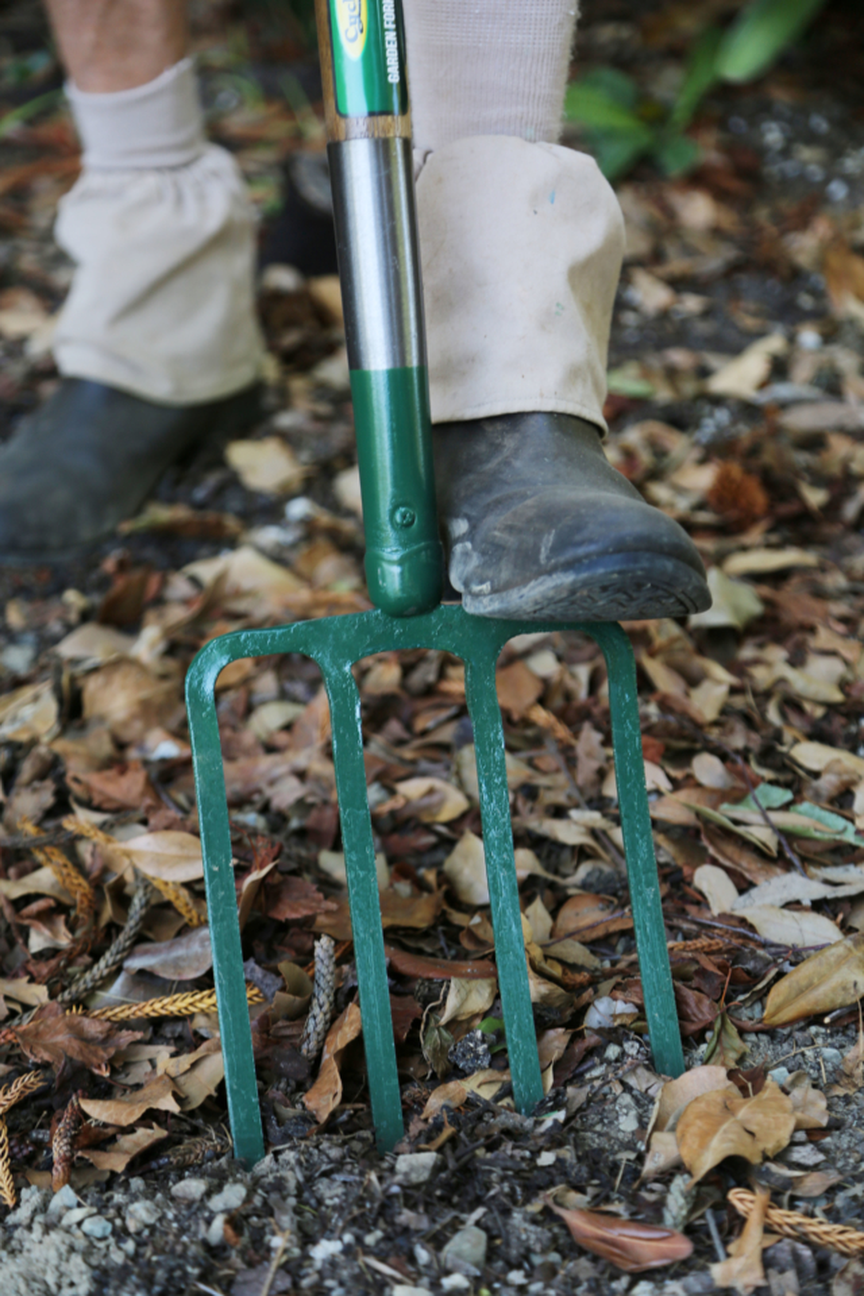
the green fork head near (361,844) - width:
20.9cm
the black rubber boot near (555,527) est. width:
9.3cm
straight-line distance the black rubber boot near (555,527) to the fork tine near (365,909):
19.9cm
